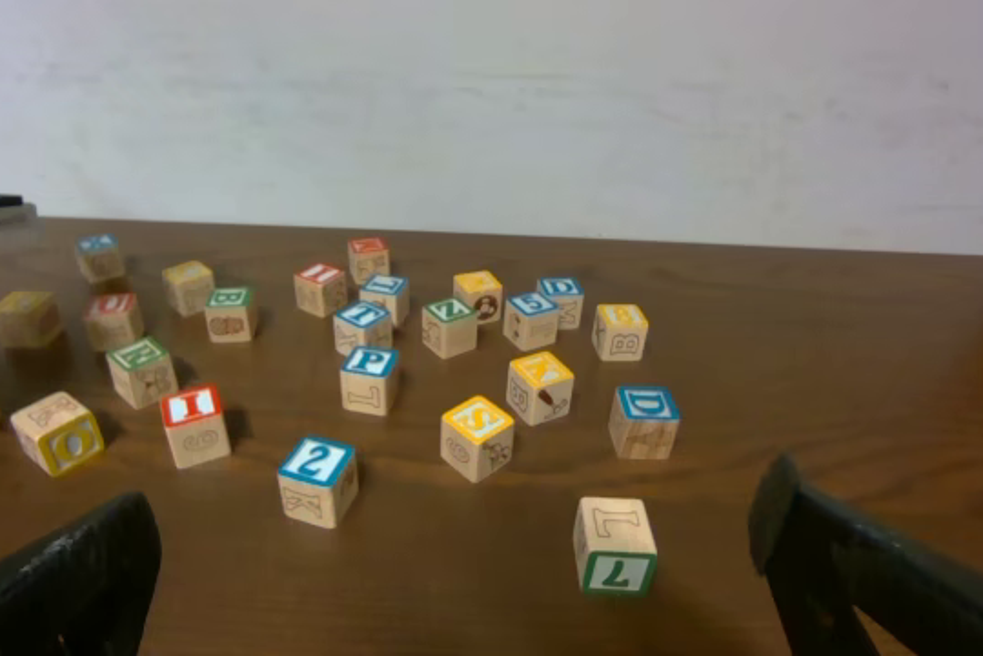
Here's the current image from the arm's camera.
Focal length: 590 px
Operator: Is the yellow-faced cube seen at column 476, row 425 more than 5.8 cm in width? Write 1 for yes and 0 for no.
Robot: 0
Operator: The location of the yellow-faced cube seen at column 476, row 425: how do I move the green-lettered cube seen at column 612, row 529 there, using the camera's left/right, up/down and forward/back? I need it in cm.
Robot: left: 5.6, up: 3.6, forward: 5.7
